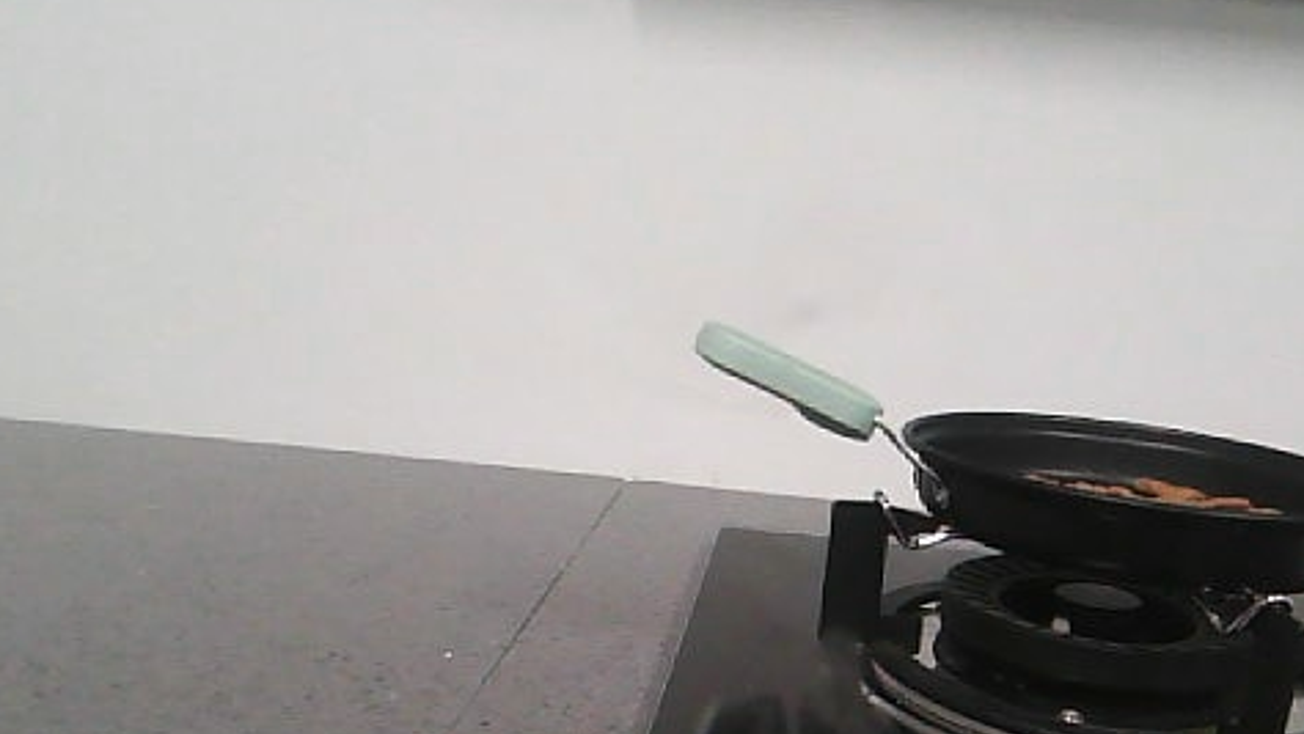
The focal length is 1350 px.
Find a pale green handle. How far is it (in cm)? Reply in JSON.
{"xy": [843, 408], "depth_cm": 42.1}
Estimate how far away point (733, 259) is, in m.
0.719
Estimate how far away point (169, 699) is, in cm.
41.8
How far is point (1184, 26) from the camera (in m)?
0.684
